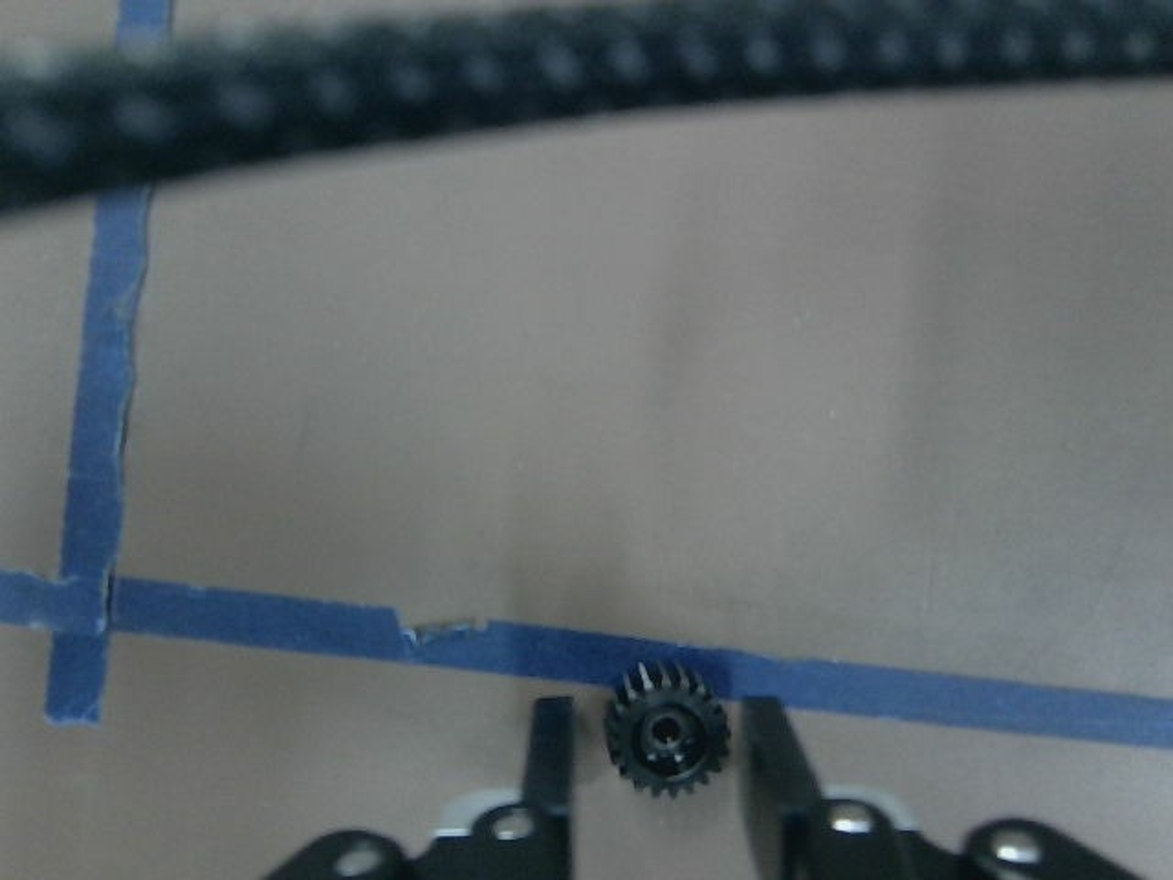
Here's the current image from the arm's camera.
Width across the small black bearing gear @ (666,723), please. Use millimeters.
22
